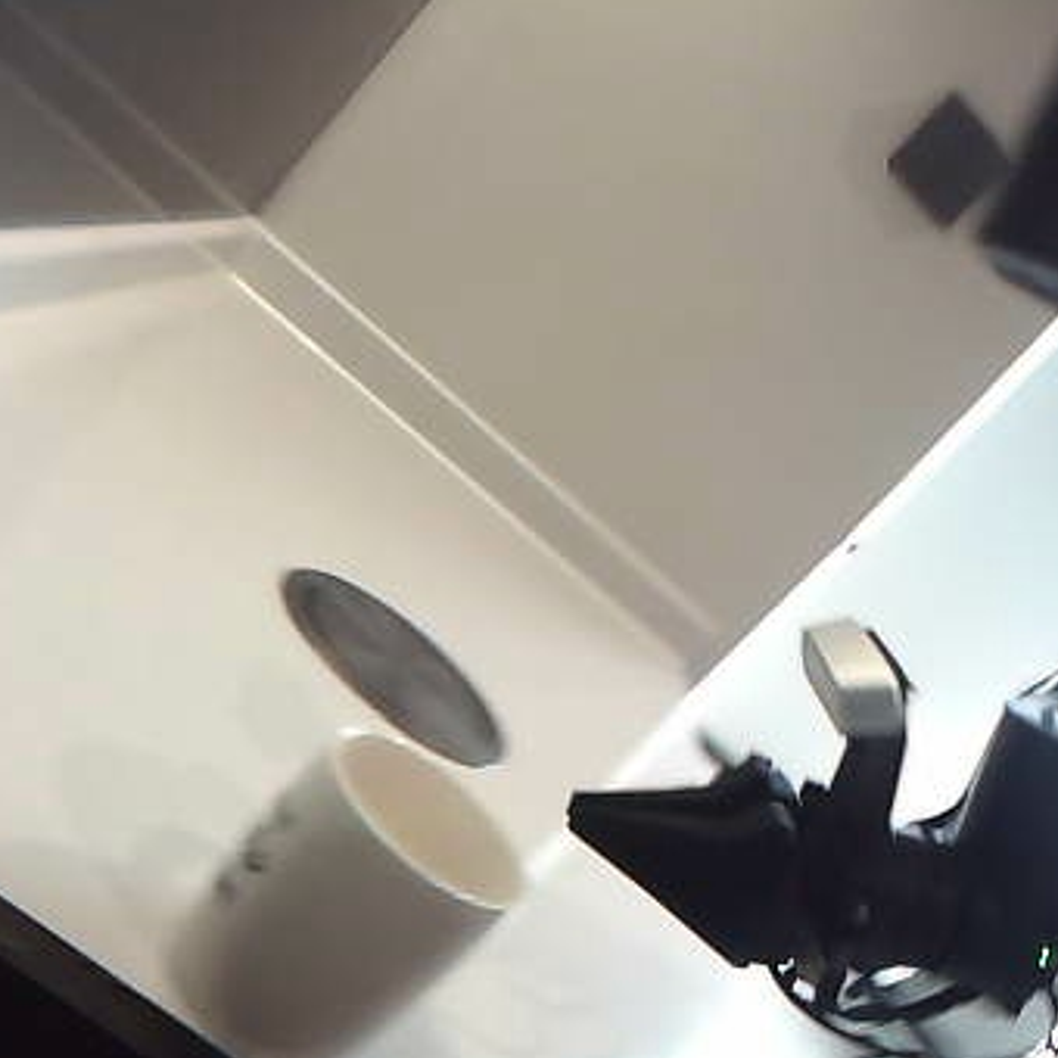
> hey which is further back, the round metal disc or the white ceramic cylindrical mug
the round metal disc
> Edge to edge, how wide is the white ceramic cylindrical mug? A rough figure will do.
approx. 3in
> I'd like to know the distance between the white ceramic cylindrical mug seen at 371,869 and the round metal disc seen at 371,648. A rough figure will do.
approx. 16in
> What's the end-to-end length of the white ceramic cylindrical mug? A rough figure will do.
approx. 5in
